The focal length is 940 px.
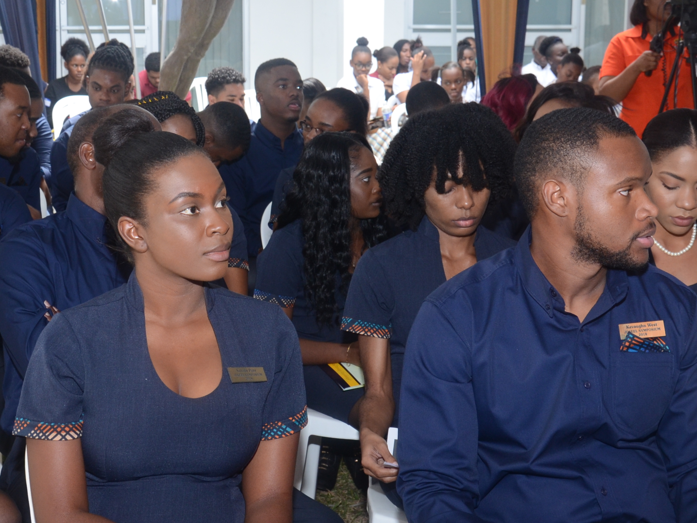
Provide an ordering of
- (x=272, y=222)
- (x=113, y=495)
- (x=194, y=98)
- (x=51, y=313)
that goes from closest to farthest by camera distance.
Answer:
(x=113, y=495) < (x=51, y=313) < (x=272, y=222) < (x=194, y=98)

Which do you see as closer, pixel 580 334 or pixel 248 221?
pixel 580 334

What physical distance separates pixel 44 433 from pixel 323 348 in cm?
130

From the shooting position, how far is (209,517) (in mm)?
1621

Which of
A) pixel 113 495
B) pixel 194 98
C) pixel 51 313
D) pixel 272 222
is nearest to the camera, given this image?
pixel 113 495

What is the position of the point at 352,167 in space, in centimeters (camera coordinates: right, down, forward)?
(1, -28, 285)

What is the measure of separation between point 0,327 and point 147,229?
742 millimetres

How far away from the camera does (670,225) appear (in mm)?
2377

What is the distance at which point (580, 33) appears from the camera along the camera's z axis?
13260 mm

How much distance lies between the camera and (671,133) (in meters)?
2.37

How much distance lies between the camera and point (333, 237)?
2.82m

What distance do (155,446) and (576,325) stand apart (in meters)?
0.75

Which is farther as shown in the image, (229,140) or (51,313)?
(229,140)

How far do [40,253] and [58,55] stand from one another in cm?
1016

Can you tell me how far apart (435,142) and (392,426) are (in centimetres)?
70

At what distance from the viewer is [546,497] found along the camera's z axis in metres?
1.63

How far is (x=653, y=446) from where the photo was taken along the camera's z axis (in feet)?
5.59

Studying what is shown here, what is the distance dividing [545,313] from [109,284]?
1.16 meters

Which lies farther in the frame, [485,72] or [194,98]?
[194,98]

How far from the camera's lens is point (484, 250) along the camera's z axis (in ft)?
7.96

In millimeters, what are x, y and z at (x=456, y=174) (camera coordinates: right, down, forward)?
(261, -212, 2335)

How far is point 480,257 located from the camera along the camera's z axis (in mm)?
2420

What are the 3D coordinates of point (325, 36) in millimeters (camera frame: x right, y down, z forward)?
(-302, -2839, 12009)
